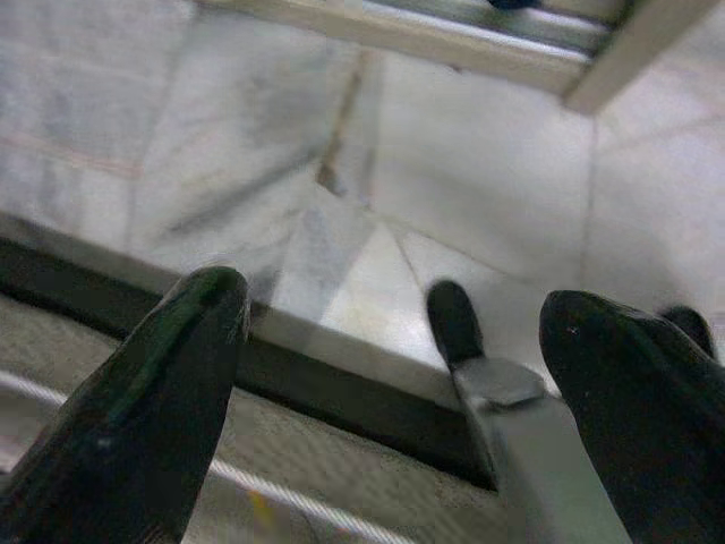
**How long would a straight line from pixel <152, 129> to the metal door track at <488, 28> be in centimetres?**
51.4

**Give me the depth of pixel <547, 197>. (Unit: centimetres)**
63.9

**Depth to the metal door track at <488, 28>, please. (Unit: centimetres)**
56.6

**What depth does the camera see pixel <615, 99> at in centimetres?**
62.2

